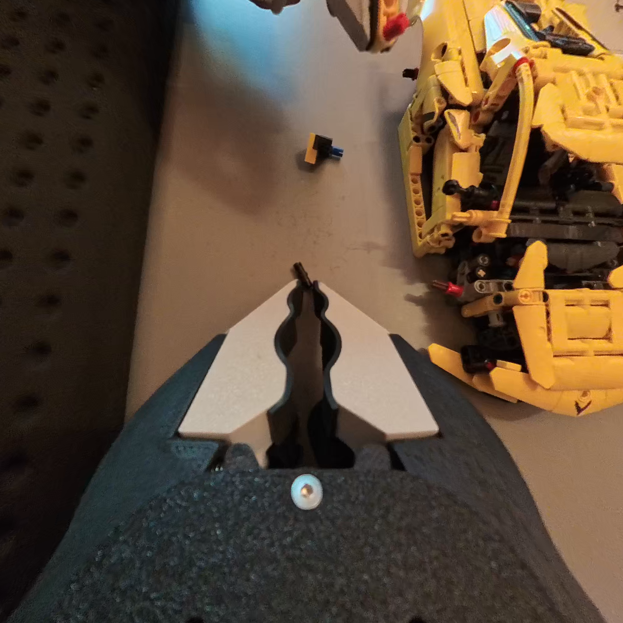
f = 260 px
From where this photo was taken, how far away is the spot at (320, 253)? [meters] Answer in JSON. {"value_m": 0.161}
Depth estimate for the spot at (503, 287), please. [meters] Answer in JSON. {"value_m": 0.138}
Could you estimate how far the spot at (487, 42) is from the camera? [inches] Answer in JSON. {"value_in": 5.6}
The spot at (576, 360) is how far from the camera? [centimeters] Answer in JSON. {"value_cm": 12.2}
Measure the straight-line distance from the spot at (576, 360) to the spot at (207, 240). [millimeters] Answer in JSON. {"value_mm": 199}
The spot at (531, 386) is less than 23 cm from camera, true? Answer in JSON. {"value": true}
